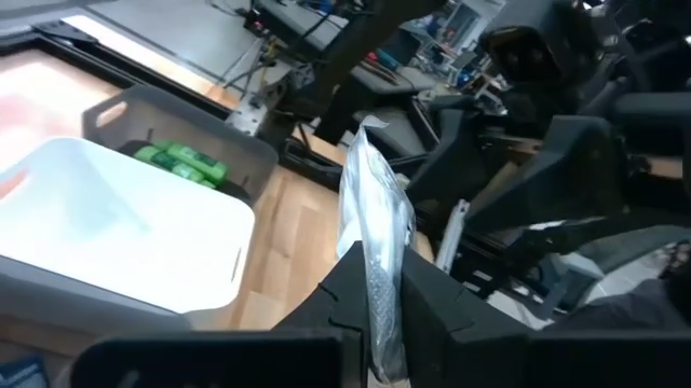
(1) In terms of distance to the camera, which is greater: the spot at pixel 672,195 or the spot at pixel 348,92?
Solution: the spot at pixel 348,92
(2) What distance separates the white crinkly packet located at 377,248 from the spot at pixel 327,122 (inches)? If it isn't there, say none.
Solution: 33.0 inches
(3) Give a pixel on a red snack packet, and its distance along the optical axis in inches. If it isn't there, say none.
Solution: none
